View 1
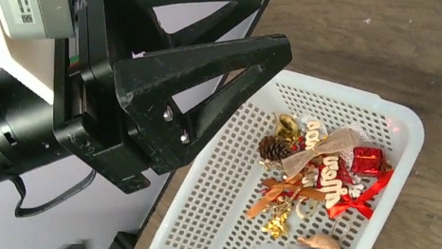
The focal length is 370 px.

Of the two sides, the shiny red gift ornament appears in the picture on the right.
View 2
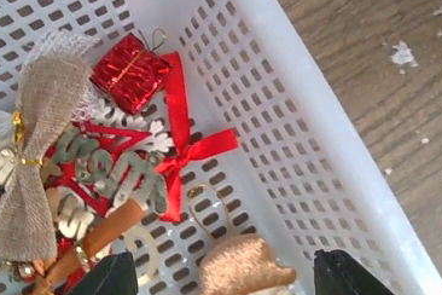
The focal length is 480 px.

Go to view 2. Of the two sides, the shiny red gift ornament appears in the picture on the left.
